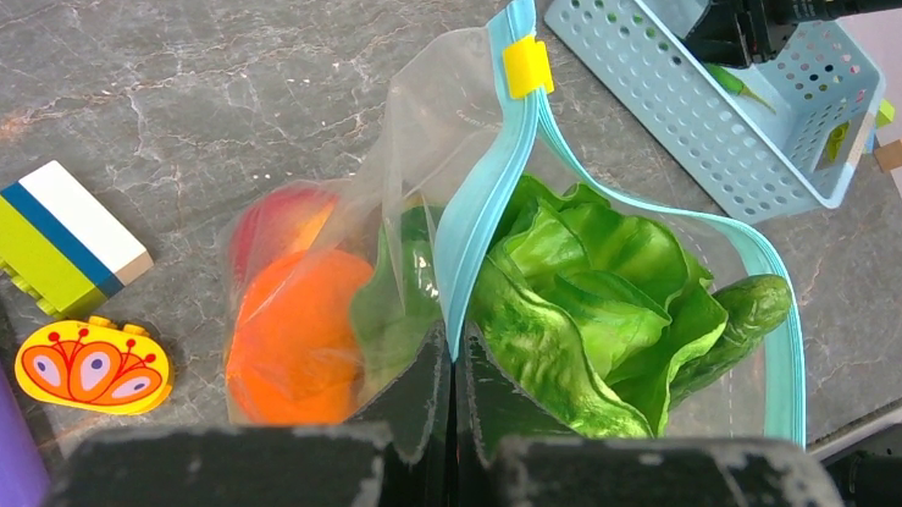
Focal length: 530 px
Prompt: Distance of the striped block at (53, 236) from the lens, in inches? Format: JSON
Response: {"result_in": 10.1}

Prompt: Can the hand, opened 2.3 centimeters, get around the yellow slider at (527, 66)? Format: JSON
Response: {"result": true}

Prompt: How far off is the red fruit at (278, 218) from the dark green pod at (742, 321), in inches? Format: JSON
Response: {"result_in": 10.1}

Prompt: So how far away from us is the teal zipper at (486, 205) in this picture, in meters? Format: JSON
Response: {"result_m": 0.131}

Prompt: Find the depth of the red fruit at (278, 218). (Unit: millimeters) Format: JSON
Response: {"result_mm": 319}

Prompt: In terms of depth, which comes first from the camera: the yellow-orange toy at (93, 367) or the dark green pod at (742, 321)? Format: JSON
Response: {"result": "dark green pod"}

